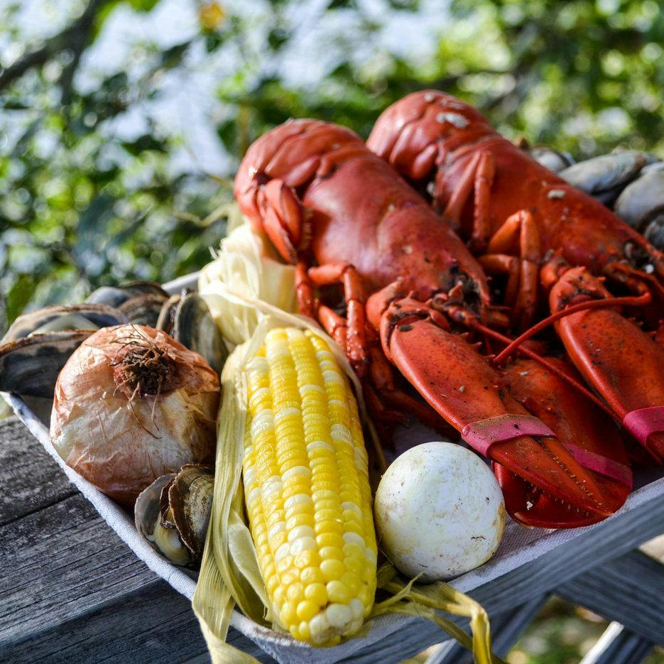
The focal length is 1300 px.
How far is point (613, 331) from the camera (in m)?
0.617
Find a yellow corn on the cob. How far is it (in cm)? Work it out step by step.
Pixel: (307, 488)
Endpoints: (288, 329), (327, 644)
Size in pixels = sqrt((327 - 288)^2 + (644 - 329)^2) = 317 px
Physical size ≈ 13.0 cm
Distance = focal length * physical size / size in pixels = 1300 * 13.0 / 317 = 53.3 cm
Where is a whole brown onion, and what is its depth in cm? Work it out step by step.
Pixel: (134, 410)
Endpoints: (68, 465), (198, 354)
Size in pixels = sqrt((198 - 68)^2 + (465 - 354)^2) = 171 px
Physical size ≈ 7.5 cm
Distance = focal length * physical size / size in pixels = 1300 * 7.5 / 171 = 57.0 cm
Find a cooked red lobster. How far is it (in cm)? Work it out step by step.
Pixel: (416, 312)
Endpoints: (263, 136), (599, 519)
Size in pixels = sqrt((599 - 263)^2 + (519 - 136)^2) = 509 px
Physical size ≈ 27.5 cm
Distance = focal length * physical size / size in pixels = 1300 * 27.5 / 509 = 70.2 cm
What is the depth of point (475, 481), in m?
0.532
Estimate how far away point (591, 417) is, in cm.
58.9
